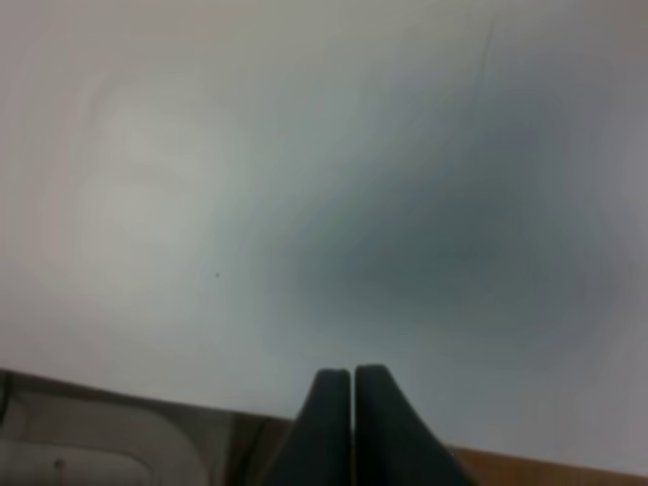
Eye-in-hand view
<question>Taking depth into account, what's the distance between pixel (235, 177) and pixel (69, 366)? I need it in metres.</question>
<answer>The distance is about 0.10 metres.</answer>
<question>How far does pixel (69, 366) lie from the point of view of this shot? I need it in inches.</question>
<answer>10 inches from the camera.</answer>
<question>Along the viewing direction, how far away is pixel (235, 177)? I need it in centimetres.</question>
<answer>Its depth is about 24 centimetres.</answer>
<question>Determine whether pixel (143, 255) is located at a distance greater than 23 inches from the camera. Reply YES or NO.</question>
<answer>NO.</answer>
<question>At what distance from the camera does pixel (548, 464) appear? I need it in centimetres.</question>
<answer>About 26 centimetres from the camera.</answer>
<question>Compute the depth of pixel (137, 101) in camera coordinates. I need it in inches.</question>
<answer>Around 9 inches.</answer>
